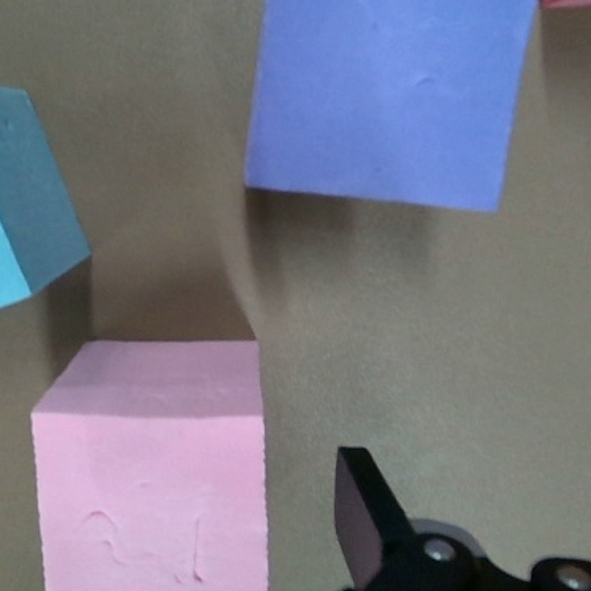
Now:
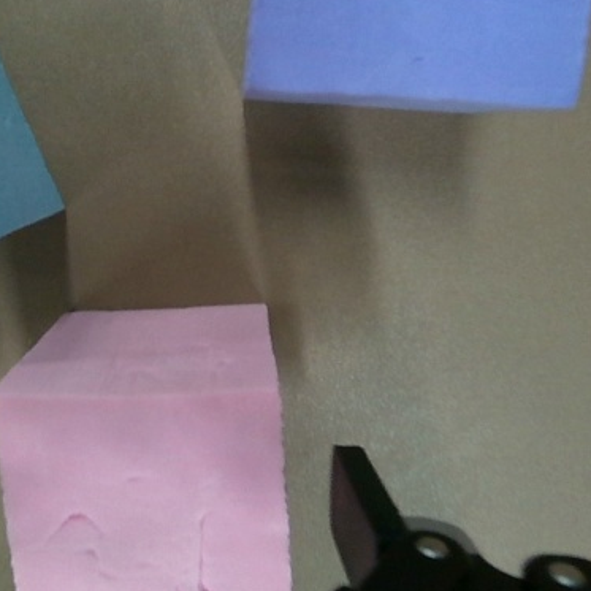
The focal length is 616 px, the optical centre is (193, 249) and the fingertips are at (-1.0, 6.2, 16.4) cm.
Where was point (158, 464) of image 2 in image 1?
[164, 473]
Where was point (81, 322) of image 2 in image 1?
[101, 351]
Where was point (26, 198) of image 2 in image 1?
[62, 249]
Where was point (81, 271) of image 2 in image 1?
[102, 307]
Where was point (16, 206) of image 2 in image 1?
[56, 257]
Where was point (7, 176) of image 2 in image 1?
[49, 232]
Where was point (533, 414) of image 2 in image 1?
[481, 443]
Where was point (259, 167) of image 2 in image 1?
[255, 227]
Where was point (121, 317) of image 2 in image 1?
[134, 348]
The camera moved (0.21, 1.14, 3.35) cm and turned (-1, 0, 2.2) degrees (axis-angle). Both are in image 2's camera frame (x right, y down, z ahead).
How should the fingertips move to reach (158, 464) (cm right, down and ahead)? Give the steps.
Same point in image 1: (164, 473)
Lens distortion: small
Corrected for the turn = (164, 473) rotated by (1, 0, -2.2) degrees = (173, 462)
Shift in x = 173 - 158 = 15 px
Pixels from centre = 173 - 193 = -20 px
Depth = (focal length * move right - pixels from centre * move ahead) / shift = (616 * 0.21 - (-20) * 3.35) / 15 = (129.36 - (-67)) / 15 = 196.36 / 15 = 13.1 cm
Right of the camera = (x - centre x) * depth / focal length = (158 - 193) * 13.1 / 616 = -0.7 cm
Down from the camera = (y - centre y) * depth / focal length = (464 - 249) * 13.1 / 616 = 4.6 cm
From the fingertips = (right, down, depth) - fingertips = (-0.7, 4.6, 13.1) - (-1.0, 6.2, 16.4) = (0.3, -1.6, -3.3) cm
Between the fingers? no
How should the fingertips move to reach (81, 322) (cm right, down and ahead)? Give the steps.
Same point in image 1: (101, 351)
Lens distortion: small
Corrected for the turn = (101, 351) rotated by (1, 0, -2.2) degrees = (105, 343)
Shift in x = 105 - 81 = 24 px
Pixels from centre = 105 - 193 = -88 px
Depth = (focal length * move right - pixels from centre * move ahead) / shift = (616 * 0.21 - (-88) * 3.35) / 24 = (129.36 - (-294.8)) / 24 = 424.16 / 24 = 17.7 cm
Right of the camera = (x - centre x) * depth / focal length = (81 - 193) * 17.7 / 616 = -3.2 cm
Down from the camera = (y - centre y) * depth / focal length = (322 - 249) * 17.7 / 616 = 2.1 cm
From the fingertips = (right, down, depth) - fingertips = (-3.2, 2.1, 17.7) - (-1.0, 6.2, 16.4) = (-2.2, -4.1, 1.3) cm
Between the fingers? no
